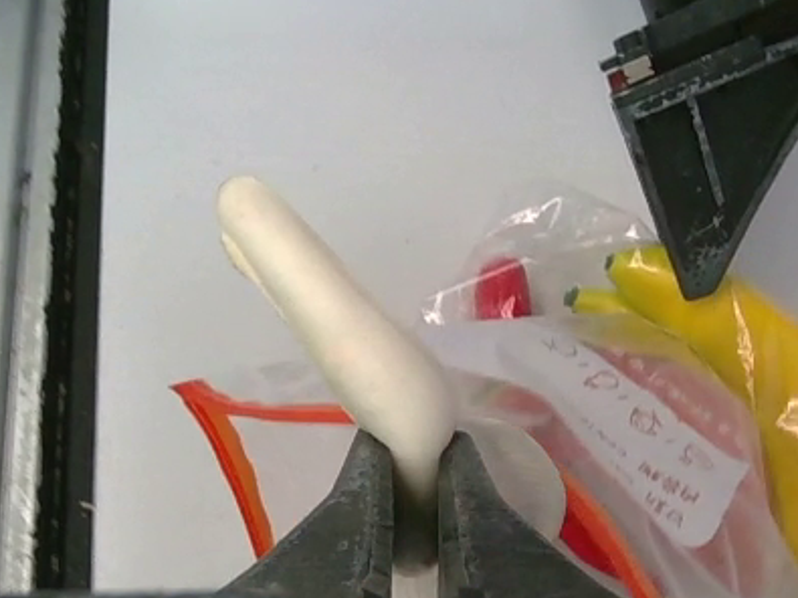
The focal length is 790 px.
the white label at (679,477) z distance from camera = 31.7 cm.
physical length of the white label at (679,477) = 11.2 cm.
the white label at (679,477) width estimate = 3.4 cm.
